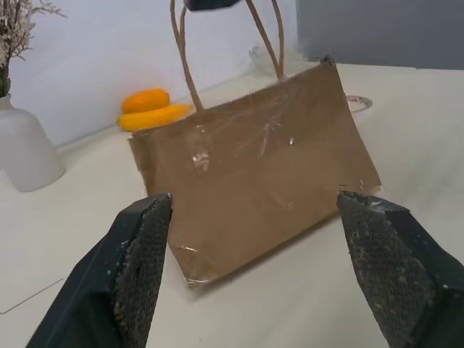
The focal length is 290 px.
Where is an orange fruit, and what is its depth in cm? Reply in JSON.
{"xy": [146, 98], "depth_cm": 66.3}
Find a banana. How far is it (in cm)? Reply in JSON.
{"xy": [154, 117], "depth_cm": 60.7}
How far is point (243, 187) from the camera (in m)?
0.248
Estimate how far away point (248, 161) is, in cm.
25.2
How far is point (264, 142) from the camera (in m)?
0.257
